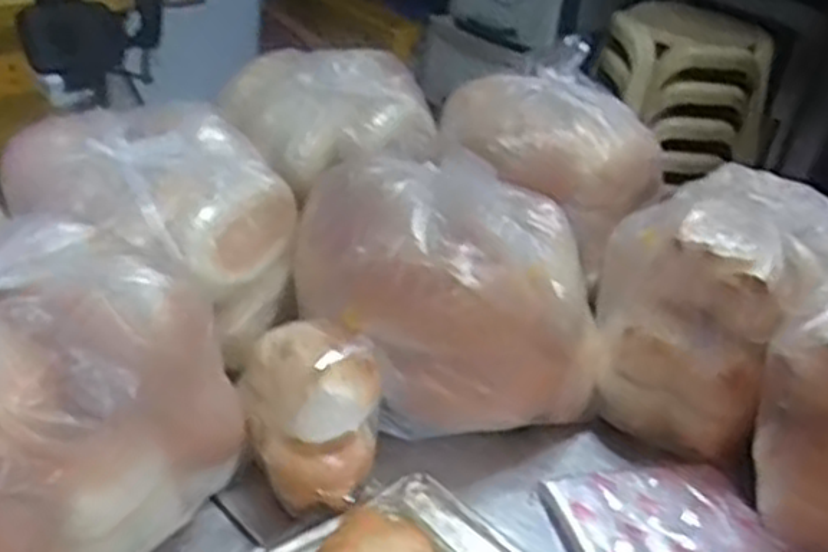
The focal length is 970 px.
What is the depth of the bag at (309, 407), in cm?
69.7
